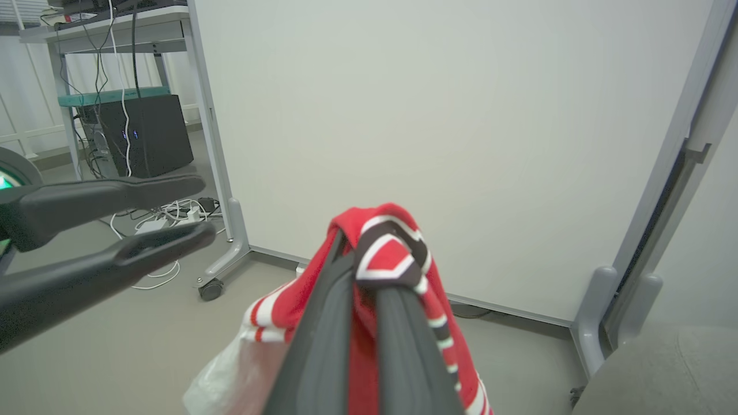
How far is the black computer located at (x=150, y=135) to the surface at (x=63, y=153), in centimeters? 89.7 cm
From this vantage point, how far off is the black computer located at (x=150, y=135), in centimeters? 168.4 cm
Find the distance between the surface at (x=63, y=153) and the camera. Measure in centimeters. 192.6 cm
